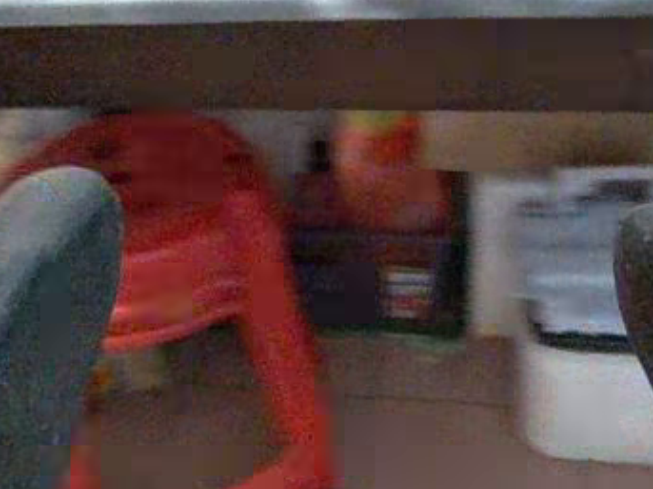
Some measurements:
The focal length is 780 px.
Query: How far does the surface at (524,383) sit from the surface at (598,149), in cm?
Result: They're about 31.7 cm apart.
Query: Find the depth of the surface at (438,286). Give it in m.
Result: Around 1.196 m.
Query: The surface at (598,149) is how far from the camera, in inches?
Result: I'd estimate 39.9 in.
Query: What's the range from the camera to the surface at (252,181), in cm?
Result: 79.7 cm, roughly.
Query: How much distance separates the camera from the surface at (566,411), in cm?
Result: 98.5 cm.
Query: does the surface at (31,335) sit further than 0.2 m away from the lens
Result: No.
